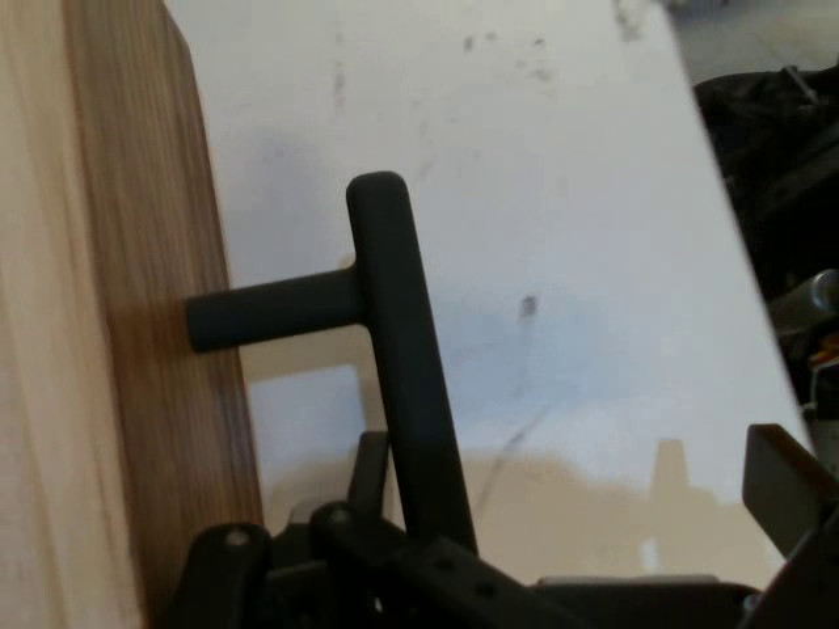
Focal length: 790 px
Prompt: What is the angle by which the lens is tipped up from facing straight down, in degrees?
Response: around 9 degrees

